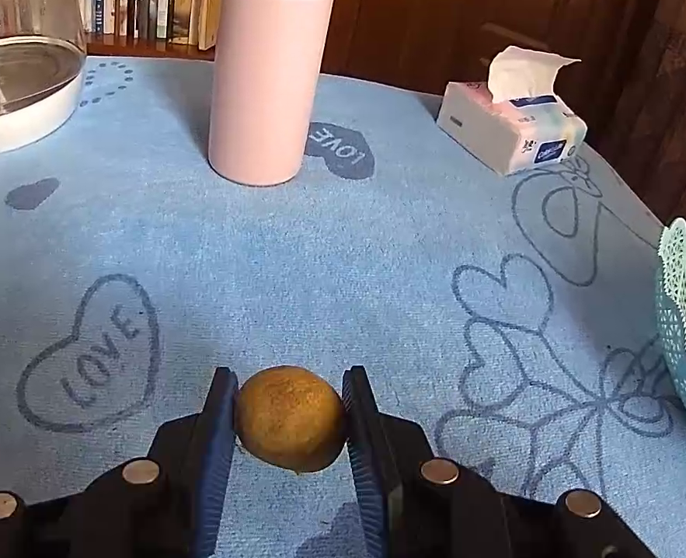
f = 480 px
[INFO] pink thermos (x, y): [276, 50]
[INFO] depth of pixel [149, 143]: 0.300 m
[INFO] pixel [384, 519] z distance from camera: 0.073 m
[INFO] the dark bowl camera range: Dark bowl not visible
